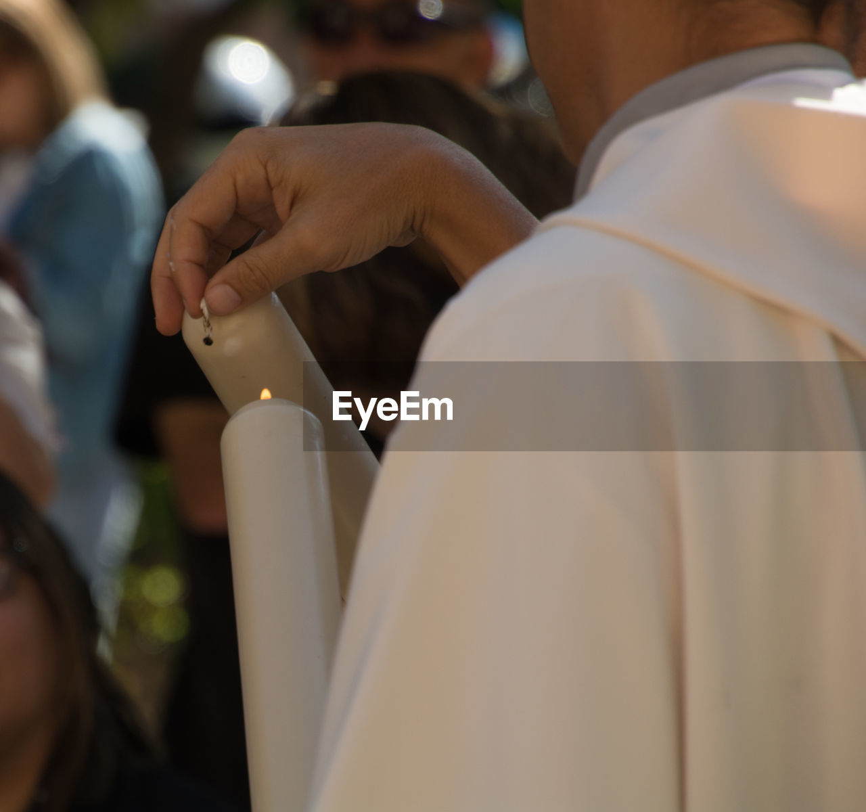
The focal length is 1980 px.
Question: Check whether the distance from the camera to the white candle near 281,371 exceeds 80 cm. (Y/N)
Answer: Y

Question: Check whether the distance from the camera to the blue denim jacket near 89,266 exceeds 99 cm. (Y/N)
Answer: Y

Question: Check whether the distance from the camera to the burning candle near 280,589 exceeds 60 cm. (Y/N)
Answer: Y

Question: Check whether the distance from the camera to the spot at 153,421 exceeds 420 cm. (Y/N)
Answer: N

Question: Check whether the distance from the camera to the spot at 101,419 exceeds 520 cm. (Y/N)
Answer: N

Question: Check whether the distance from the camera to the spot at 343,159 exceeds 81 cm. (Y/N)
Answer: Y

